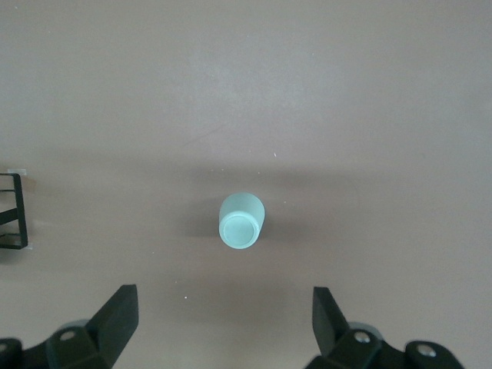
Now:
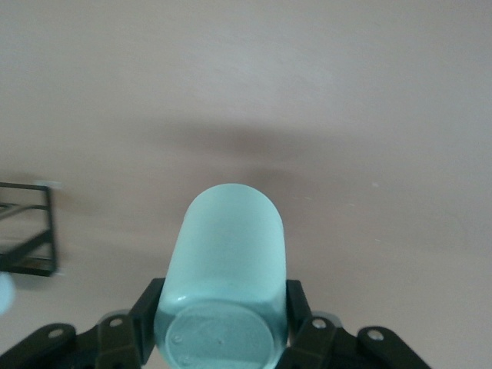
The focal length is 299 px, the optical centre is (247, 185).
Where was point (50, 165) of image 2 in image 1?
[17, 156]
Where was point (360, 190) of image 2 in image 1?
[263, 158]
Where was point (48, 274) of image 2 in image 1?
[20, 248]
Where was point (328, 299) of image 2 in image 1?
[252, 256]
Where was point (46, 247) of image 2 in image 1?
[16, 224]
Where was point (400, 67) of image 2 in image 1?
[278, 57]
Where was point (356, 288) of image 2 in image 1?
[273, 244]
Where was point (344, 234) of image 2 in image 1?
[255, 197]
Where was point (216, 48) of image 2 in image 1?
[136, 55]
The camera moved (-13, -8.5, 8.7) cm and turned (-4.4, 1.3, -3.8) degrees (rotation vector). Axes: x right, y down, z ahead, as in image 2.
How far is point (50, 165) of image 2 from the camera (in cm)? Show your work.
In image 1: (17, 156)
Lens distortion: small
With the camera's turn undone = (17, 156) rotated by (4.4, -1.3, 3.8) degrees = (6, 116)
Parallax in y = 116 − 165 = -49 px
Pixels from centre = 116 − 185 = -69 px
Depth = (focal length × move down − pixels from centre × move ahead) / parallax = (299 × (-8.5) − (-69) × 8.7) / (-49) = (-2541.5 − (-600.3)) / (-49) = -1941.2 / (-49) = 39.6 cm
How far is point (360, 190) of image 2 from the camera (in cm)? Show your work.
In image 1: (263, 158)
Lens distortion: small
With the camera's turn undone = (263, 158) rotated by (4.4, -1.3, 3.8) degrees = (259, 136)
Parallax in x = 259 − 360 = -101 px
Pixels from centre = 259 − 247 = 12 px
Depth = (focal length × move right − pixels from centre × move ahead) / parallax = (299 × (-13) − 12 × 8.7) / (-101) = (-3887 − 104.4) / (-101) = -3991.4 / (-101) = 39.5 cm
